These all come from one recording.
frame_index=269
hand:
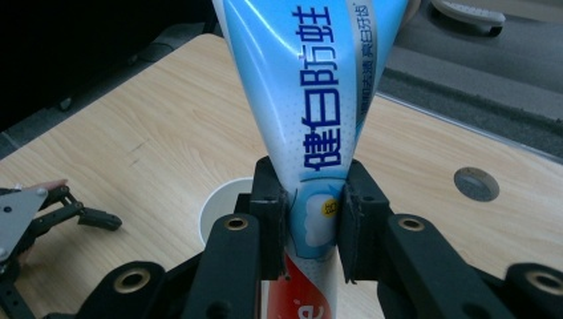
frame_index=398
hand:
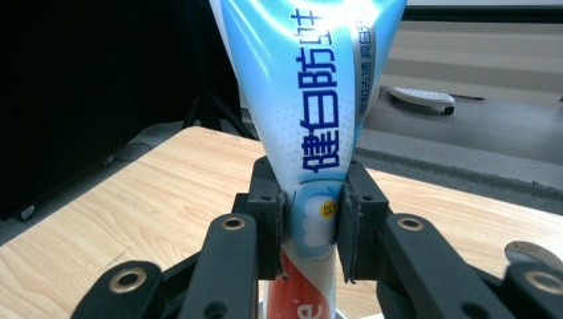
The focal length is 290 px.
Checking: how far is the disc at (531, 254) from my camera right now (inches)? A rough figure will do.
Estimated at 12 inches.
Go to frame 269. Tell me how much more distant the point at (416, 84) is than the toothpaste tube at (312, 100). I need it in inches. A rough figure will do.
Depth difference is 51 inches.
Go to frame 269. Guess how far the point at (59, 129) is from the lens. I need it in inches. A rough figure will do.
The depth is 17 inches.
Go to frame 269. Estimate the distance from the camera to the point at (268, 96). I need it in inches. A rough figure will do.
3 inches.
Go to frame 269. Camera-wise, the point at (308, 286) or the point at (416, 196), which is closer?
It looks like the point at (308, 286) is nearer.
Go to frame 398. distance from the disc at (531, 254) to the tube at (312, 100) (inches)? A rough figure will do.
They're about 14 inches apart.
